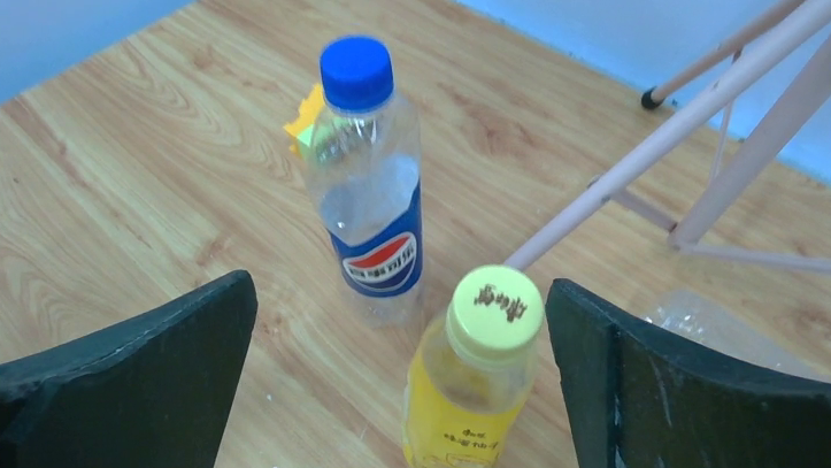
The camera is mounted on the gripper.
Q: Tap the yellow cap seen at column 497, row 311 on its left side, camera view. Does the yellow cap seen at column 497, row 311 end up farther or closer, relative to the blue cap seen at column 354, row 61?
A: farther
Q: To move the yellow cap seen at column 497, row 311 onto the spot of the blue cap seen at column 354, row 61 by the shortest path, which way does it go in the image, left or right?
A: left
